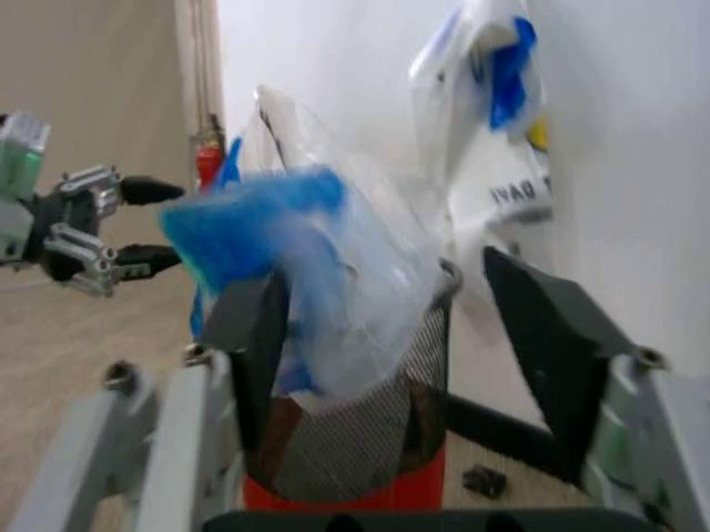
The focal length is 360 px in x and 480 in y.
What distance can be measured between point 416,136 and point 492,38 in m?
0.15

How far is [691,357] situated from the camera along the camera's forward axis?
39.8cm

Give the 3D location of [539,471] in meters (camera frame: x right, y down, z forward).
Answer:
(0.272, 0.221, 0.517)

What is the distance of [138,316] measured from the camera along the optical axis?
48.86 inches

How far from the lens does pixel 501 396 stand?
554mm

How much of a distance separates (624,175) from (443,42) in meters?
0.27

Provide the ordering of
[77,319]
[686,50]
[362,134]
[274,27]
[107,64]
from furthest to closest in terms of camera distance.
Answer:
[107,64] > [77,319] > [274,27] > [362,134] > [686,50]

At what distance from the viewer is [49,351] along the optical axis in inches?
39.13

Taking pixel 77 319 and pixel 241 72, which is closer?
pixel 241 72

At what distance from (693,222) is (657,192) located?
0.04 m

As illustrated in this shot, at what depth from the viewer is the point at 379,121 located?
0.65 m

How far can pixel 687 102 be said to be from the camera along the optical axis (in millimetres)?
378

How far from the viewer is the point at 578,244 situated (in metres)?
0.46

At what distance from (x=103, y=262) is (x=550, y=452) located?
0.58 m

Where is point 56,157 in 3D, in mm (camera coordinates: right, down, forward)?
(-1432, -400, 1721)

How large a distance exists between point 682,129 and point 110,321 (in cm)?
145.1

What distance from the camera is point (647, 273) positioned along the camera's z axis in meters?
0.42

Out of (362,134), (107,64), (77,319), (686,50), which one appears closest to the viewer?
(686,50)

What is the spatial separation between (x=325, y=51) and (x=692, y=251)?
0.63 metres

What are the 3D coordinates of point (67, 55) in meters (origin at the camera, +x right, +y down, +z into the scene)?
(-1.388, -0.776, 1.734)

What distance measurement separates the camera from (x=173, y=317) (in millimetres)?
1230

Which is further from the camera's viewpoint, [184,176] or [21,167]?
[184,176]
